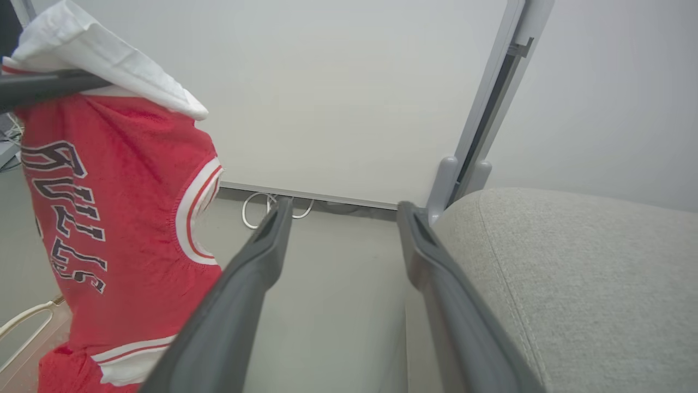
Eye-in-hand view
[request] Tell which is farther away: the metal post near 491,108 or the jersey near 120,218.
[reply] The metal post
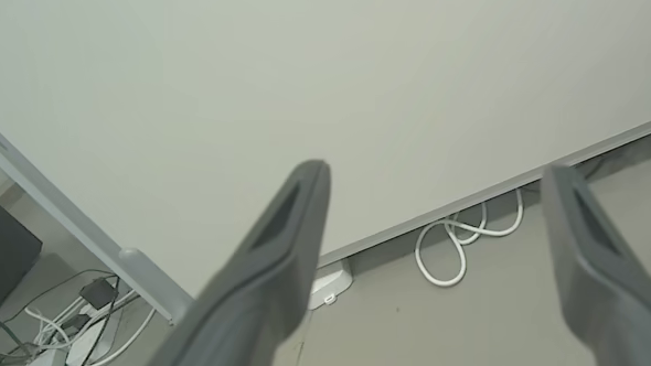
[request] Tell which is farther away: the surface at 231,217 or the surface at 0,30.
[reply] The surface at 231,217
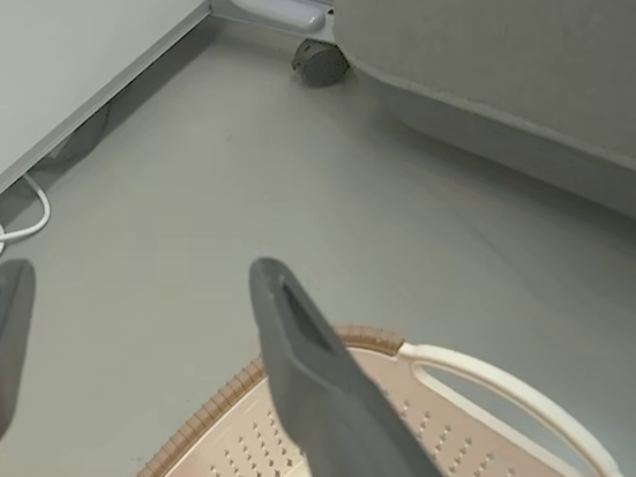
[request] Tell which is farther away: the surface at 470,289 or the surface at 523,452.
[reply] The surface at 470,289
